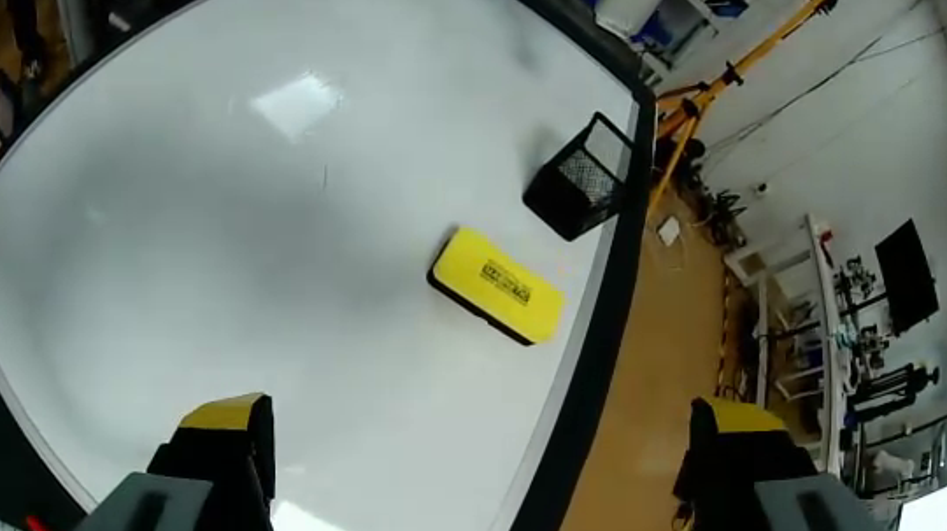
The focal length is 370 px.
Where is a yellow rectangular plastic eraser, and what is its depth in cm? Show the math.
Position in the image: (476, 274)
Edge pixels: (442, 250), (556, 326)
Size in the image = sqrt((556 - 442)^2 + (326 - 250)^2) = 137 px
True size ≈ 11.2 cm
Distance from the camera = focal length * true size / size in the image = 370 * 11.2 / 137 = 30.2 cm
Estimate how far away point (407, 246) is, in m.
0.292
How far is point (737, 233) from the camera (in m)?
2.473
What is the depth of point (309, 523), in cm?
17.1
